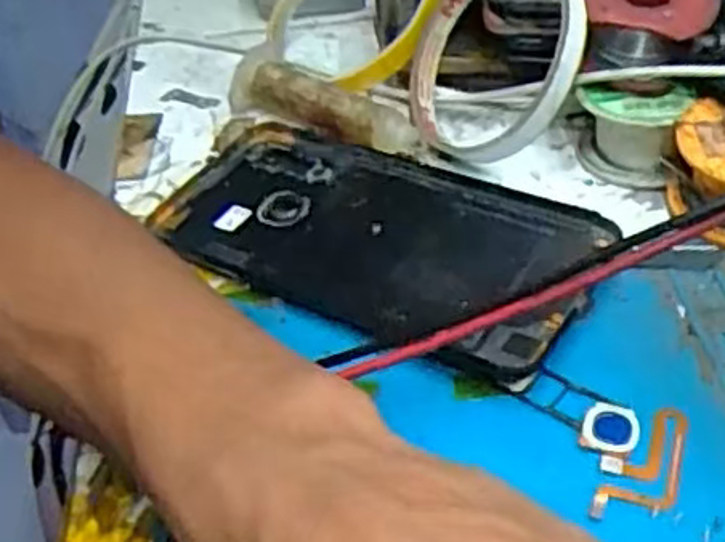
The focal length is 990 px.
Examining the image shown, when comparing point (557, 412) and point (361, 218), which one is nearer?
point (557, 412)

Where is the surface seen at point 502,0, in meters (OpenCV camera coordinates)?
(0.058, -0.112, 0.408)

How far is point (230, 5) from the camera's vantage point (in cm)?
52.9

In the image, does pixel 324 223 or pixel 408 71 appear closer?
pixel 324 223

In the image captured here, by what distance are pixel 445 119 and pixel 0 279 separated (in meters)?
0.20

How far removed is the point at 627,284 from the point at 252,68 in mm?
190

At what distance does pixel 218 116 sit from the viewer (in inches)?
17.14

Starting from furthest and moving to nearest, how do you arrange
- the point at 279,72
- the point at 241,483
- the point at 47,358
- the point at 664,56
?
1. the point at 279,72
2. the point at 664,56
3. the point at 47,358
4. the point at 241,483

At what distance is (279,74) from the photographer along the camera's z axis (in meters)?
0.42

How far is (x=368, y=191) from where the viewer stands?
0.37 meters

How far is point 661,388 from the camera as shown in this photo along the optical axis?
293 millimetres

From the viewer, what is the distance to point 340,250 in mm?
352

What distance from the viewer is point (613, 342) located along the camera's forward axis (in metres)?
0.31

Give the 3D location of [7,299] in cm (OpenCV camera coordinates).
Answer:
(-10.1, 0.8, 29.2)

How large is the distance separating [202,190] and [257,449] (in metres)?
0.19

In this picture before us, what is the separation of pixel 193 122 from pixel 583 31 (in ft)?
0.57

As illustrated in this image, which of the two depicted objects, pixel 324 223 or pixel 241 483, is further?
pixel 324 223

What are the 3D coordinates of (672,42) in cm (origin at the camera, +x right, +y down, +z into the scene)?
(11.3, -8.3, 35.4)

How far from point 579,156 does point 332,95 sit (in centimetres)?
10.3

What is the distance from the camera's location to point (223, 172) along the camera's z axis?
39.5 cm

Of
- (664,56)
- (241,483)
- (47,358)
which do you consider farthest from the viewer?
(664,56)

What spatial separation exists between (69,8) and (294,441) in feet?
4.87

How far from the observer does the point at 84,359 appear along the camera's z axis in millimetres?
265
